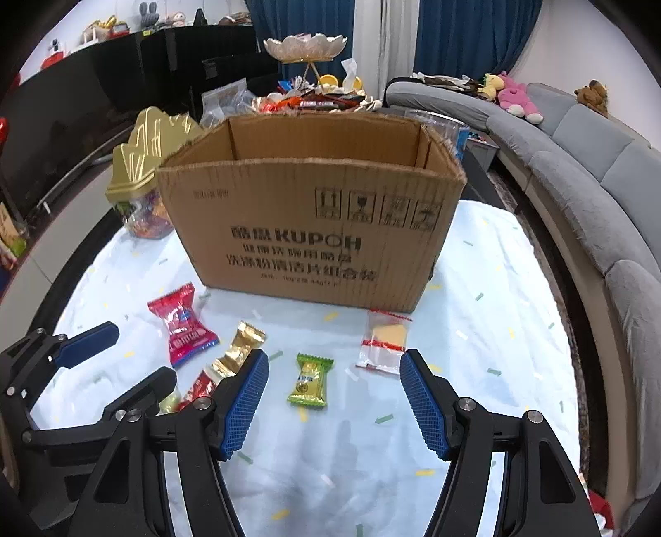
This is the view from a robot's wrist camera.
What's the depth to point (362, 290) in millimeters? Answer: 225
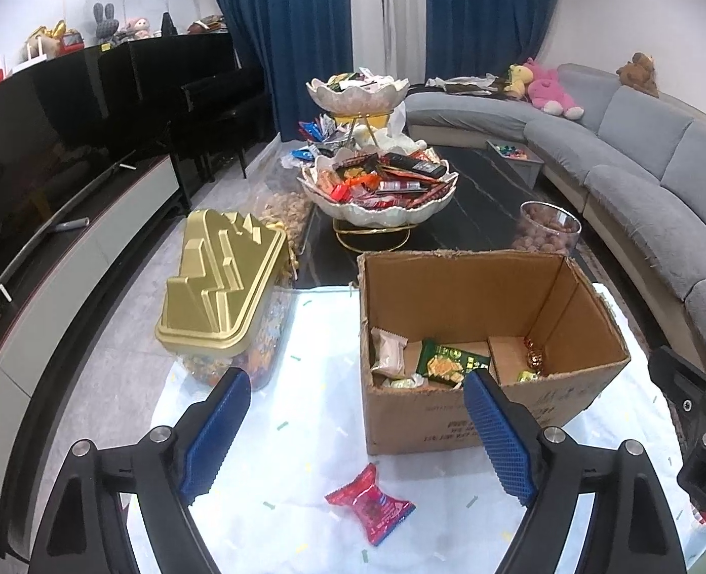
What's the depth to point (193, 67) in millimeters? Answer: 1552
